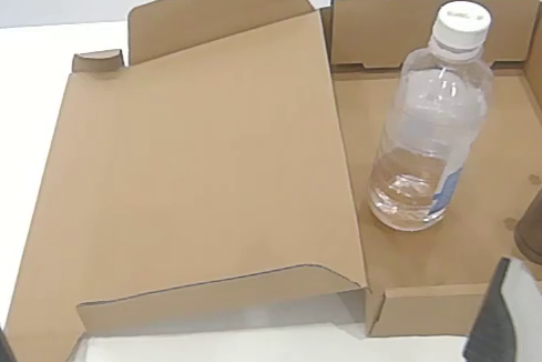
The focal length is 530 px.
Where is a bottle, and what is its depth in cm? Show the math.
Position in the image: (442, 98)
Edge pixels: (393, 103), (479, 129)
Size in the image = √((479 - 393)² + (129 - 103)²) = 90 px
Actual size ≈ 5.6 cm
Depth = focal length · actual size / size in the image = 530 · 5.6 / 90 = 33.0 cm
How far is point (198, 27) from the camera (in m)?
0.530
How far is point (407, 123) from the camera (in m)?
0.348
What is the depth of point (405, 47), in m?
0.530
